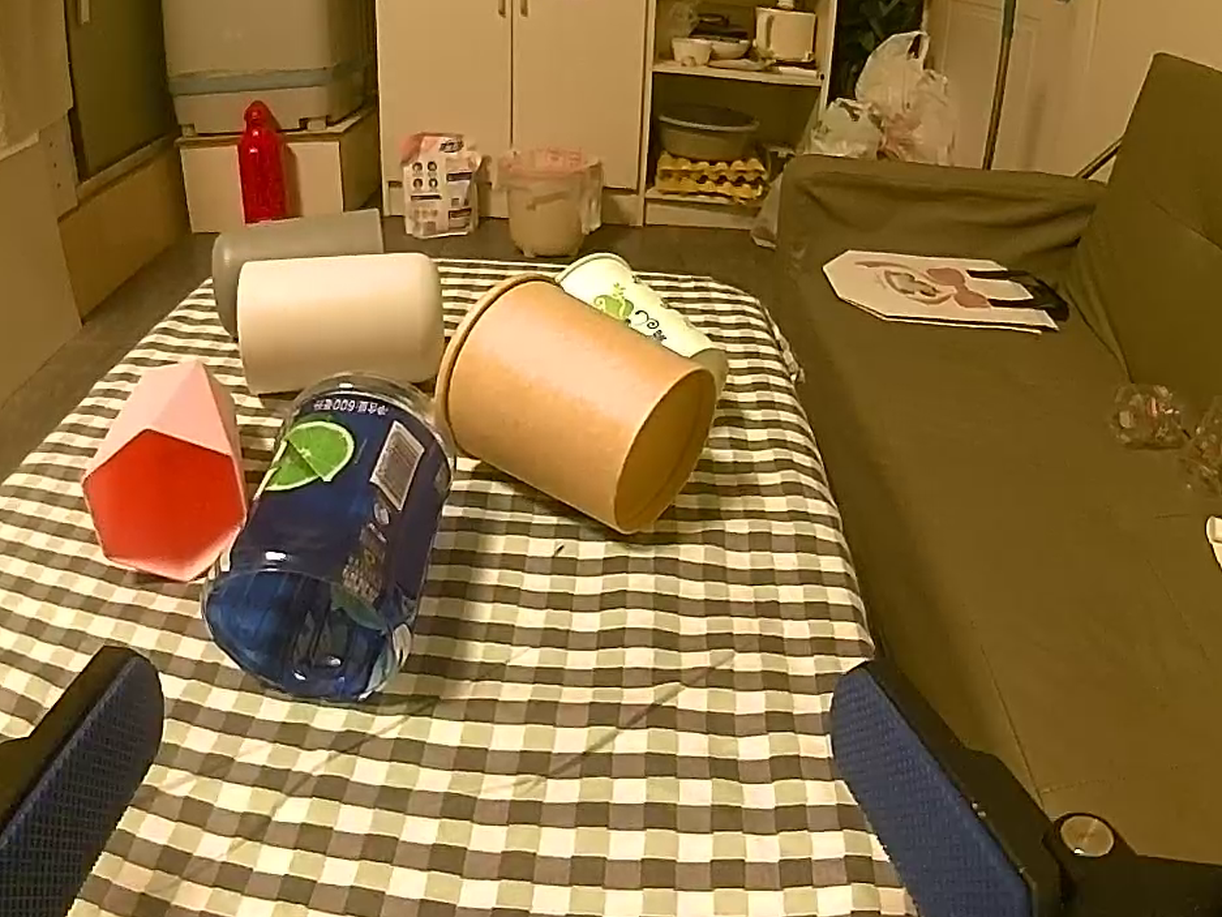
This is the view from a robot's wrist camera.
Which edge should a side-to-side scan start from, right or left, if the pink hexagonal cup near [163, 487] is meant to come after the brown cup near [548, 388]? right
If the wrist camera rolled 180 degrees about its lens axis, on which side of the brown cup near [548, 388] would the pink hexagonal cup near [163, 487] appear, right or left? right
